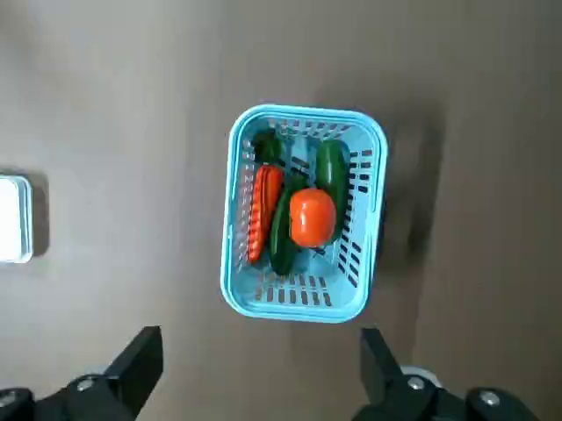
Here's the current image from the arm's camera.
How wide must the gripper open to fit around the orange-red tomato near (313, 208)?
=> The true width of the orange-red tomato near (313, 208) is 2.6 in.
The dark green cucumber near (284, 250) — depth?
=> The dark green cucumber near (284, 250) is at a depth of 21.6 in.
